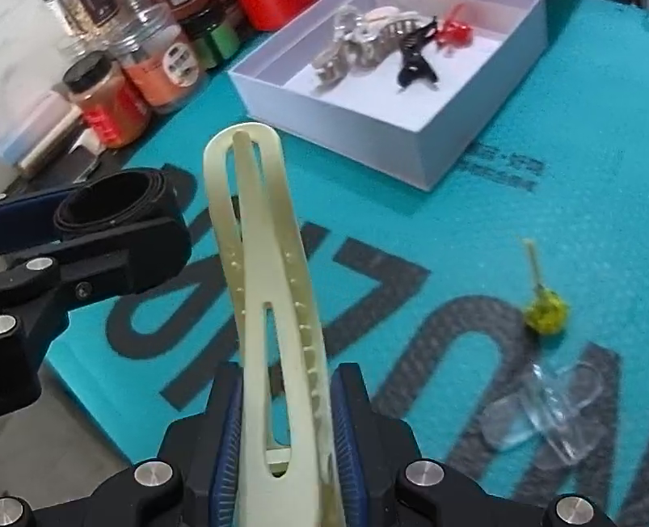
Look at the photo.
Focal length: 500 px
- Which is the more faraway one, the surface at (364, 501) or the thin stick @ (542, 305)?
- the thin stick @ (542, 305)
- Which is the more faraway one, the surface at (451, 356) or the surface at (512, 183)?
- the surface at (512, 183)
- Which is the more faraway one, the surface at (336, 361) or the surface at (631, 54)?
- the surface at (631, 54)
- If you measured straight from the thin stick @ (542, 305) to the surface at (433, 175) with a ruler, what would you get in cm?
- 14.0 centimeters
- How far are the surface at (451, 356) and the surface at (364, 501) from each other in cm?
- 22.7 centimeters
- I'm checking: the surface at (347, 282) further than 48 centimeters from the camera? Write 1 for yes and 0 for no.
- 0
- camera to the surface at (433, 175) distance pls
Answer in cm.
- 36.3 centimeters
- Any idea how far the surface at (512, 183) is from the surface at (336, 361) in cm?
- 18.1 centimeters
